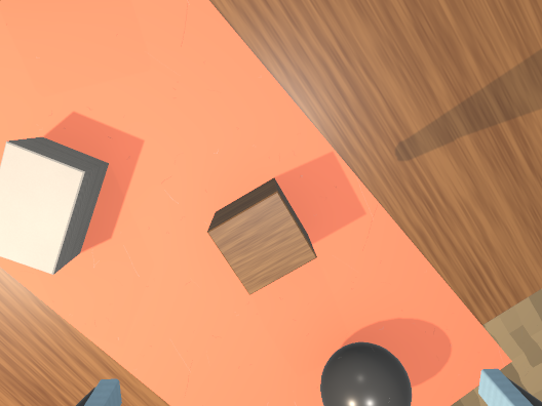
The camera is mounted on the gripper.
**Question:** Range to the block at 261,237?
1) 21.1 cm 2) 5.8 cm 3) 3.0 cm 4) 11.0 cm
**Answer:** 1

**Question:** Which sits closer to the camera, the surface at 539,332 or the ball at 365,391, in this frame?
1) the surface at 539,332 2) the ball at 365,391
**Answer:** 2

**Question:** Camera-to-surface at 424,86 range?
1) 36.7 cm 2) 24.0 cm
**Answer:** 2

